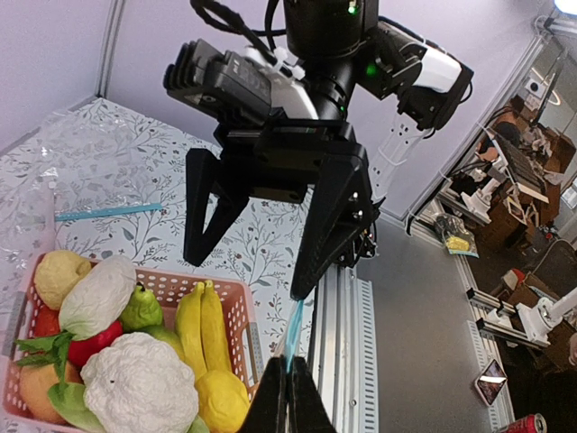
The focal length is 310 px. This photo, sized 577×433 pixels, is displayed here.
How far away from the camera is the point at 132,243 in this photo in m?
0.470

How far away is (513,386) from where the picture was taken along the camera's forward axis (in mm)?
608

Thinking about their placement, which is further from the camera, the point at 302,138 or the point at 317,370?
the point at 317,370

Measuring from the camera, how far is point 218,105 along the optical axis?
0.477 ft

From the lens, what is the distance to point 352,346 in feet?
1.645

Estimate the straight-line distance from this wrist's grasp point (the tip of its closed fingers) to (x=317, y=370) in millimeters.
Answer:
405

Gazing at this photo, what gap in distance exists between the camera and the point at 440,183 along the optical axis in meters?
0.821

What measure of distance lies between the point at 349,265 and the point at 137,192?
46.6 cm

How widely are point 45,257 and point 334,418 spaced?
44.4 cm

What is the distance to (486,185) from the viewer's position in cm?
126.8

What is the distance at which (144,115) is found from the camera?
82.0cm

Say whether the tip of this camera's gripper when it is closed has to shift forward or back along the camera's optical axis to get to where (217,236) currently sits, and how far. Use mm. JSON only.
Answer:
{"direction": "forward", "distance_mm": 128}

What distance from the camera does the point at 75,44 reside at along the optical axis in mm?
557

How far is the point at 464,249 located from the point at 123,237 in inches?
38.97

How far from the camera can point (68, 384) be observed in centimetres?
20.1

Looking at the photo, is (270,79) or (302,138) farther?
(302,138)

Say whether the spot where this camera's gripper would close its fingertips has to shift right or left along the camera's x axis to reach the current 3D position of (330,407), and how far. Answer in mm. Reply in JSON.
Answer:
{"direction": "right", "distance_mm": 68}

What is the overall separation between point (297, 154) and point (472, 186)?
4.797 ft

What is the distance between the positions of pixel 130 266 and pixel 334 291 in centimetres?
39.4

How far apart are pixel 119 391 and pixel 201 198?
177mm

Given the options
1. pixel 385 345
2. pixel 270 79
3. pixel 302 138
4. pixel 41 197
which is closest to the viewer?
pixel 270 79

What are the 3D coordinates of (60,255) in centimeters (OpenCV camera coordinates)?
(-24.7, 4.8, 27.3)

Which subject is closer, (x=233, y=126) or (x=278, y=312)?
(x=233, y=126)

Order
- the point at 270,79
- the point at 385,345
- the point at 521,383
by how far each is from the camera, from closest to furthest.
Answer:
the point at 270,79 → the point at 385,345 → the point at 521,383

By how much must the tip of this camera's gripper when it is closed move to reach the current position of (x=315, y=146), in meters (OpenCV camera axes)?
(0.017, -0.089, 0.077)

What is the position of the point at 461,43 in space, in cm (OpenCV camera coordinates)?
(43.3, -41.5, 59.5)

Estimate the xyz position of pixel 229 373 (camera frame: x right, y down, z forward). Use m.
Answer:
(-0.063, 0.181, 0.308)
